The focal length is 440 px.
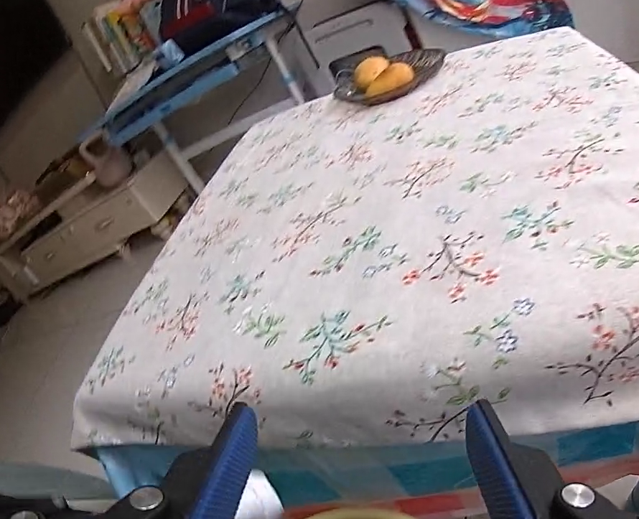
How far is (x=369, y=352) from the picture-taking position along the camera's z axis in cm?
20.2

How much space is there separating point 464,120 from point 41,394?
169.5 centimetres

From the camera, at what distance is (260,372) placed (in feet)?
0.74

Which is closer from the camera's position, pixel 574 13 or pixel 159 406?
pixel 159 406

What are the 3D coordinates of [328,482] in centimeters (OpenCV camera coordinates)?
(0.4, 15.5, 28.2)

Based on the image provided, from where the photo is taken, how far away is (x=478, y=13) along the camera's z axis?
1.05m

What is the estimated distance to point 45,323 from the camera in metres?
1.91

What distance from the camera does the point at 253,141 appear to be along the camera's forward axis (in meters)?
0.59

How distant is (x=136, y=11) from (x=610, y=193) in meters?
1.76

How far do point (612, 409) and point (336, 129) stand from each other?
402mm

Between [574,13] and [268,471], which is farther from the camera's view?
[574,13]

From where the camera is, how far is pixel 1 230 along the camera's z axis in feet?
6.49

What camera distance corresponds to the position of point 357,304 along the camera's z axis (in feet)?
0.77

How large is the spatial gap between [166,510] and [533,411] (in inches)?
6.56

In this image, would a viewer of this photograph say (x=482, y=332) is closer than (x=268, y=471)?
Yes

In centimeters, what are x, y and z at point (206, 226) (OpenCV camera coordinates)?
(-11.4, -3.4, 43.4)

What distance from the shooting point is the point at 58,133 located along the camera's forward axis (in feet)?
6.45

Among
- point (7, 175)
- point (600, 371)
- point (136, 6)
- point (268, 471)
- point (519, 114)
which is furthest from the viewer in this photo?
point (7, 175)

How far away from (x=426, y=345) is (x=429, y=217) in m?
0.11

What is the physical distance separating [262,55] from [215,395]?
130.5 cm

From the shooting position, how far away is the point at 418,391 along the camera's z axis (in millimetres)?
186

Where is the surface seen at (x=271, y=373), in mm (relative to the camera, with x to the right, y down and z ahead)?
(-25, 58, 223)

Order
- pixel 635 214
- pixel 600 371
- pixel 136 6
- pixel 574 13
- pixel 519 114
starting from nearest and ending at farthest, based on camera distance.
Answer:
1. pixel 600 371
2. pixel 635 214
3. pixel 519 114
4. pixel 574 13
5. pixel 136 6
